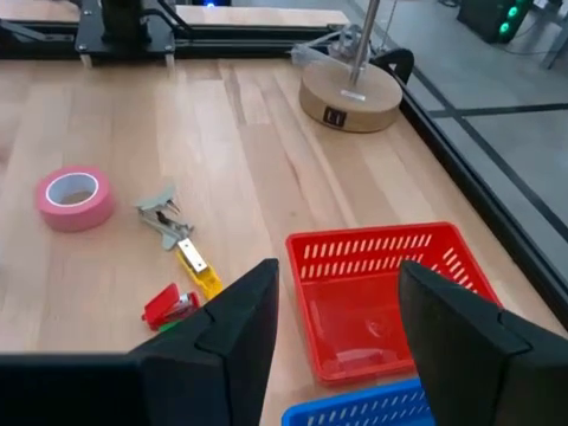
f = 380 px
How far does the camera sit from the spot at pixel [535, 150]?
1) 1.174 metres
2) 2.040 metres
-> 2) 2.040 metres
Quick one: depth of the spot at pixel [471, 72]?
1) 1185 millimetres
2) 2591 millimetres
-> 2) 2591 millimetres
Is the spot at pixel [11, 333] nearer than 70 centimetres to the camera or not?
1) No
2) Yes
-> 2) Yes
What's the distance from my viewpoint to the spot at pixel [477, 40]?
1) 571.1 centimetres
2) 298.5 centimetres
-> 2) 298.5 centimetres
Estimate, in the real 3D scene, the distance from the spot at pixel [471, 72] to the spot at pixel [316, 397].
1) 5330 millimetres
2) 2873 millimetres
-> 2) 2873 millimetres
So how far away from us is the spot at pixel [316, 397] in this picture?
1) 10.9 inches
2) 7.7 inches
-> 1) 10.9 inches
